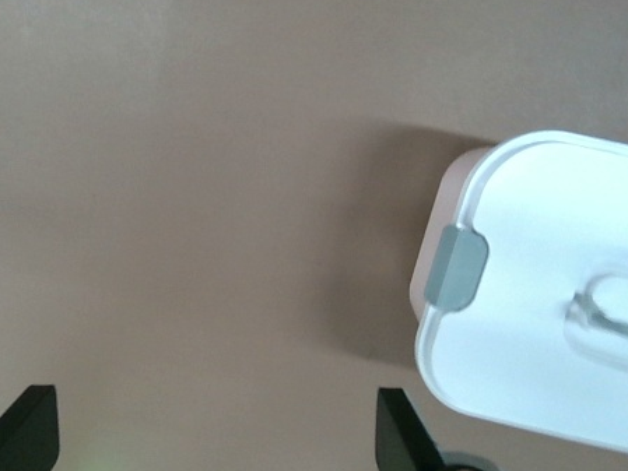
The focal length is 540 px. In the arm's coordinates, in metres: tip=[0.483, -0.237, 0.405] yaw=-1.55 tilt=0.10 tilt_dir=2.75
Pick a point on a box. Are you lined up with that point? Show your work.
Box: at (583, 290)
Spot straight below the gripper: (255, 202)
Offset right in the picture ≈ 0.258 m
Offset up in the picture ≈ -0.047 m
Picture right, in the arm's axes = (cos(yaw), sin(yaw)) = (cos(-1.55), sin(-1.55)) = (0.021, -1.000)
Picture up, in the arm's axes = (-sin(yaw), cos(yaw)) = (1.000, 0.021)
Move = offset right · picture right + offset up · picture up = 0.258 · (0.021, -1.000) + (-0.047) · (1.000, 0.021) = (-0.042, -0.259) m
Target = tip + move = (0.483, -0.237) + (-0.042, -0.259) = (0.441, -0.496) m
Distance to move = √((-0.042)² + (-0.259)²) = 0.262 m
Lined up (within 0.02 m)? 0.262 ≥ 0.02, so no
